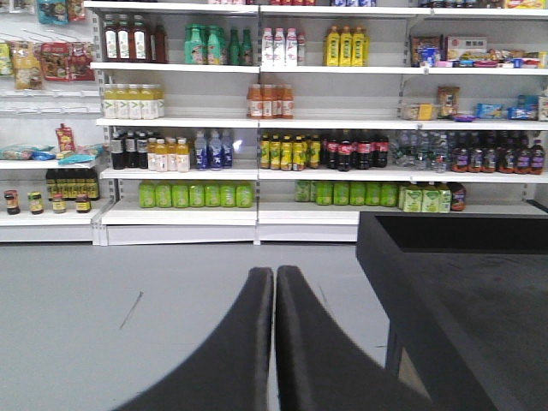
**am i right that pixel column 497, row 14 is further from camera than pixel column 62, row 298
(Y/N)**
Y

**am i right that pixel column 264, row 272 is further from camera than pixel column 468, row 141
(Y/N)**
N

**Estimate the distance that separates pixel column 456, row 193 and pixel column 62, row 298. Use metres.**
Roughly 2.17 meters

**Straight-line distance, pixel column 497, row 14 to pixel column 468, row 141 in metres?**
Roughly 0.70 meters

**what is distance of pixel column 456, row 193 to the camera
Use metres.**
Roughly 2.53 meters

**Based on this photo, what's the distance between pixel column 355, row 158 and pixel column 264, row 272 in metres?**
Roughly 2.45 meters

